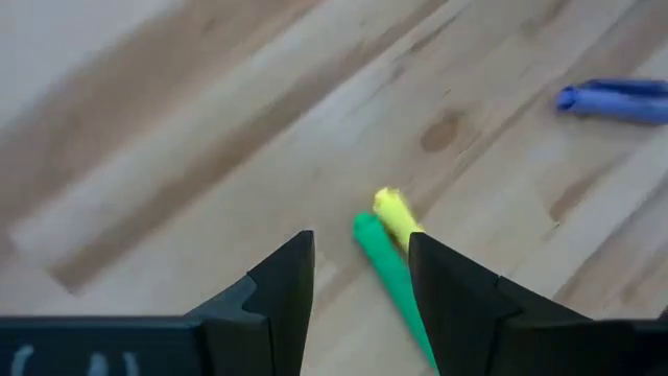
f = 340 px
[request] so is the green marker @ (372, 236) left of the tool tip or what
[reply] Nope
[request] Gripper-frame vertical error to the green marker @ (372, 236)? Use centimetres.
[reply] 3.9 centimetres down
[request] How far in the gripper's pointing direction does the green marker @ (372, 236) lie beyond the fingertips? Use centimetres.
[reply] Approximately 8.5 centimetres
